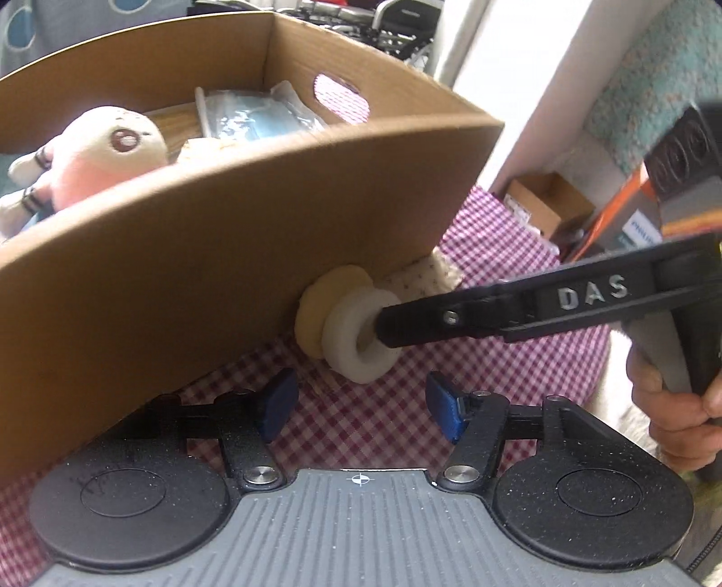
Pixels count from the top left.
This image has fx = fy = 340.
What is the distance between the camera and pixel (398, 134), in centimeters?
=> 10.9
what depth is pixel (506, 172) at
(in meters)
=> 0.876
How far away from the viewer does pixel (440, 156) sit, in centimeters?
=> 13.9
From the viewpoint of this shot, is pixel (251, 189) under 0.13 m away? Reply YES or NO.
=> YES.
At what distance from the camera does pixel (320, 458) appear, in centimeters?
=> 14.5
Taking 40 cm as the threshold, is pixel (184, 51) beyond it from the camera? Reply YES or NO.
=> NO.
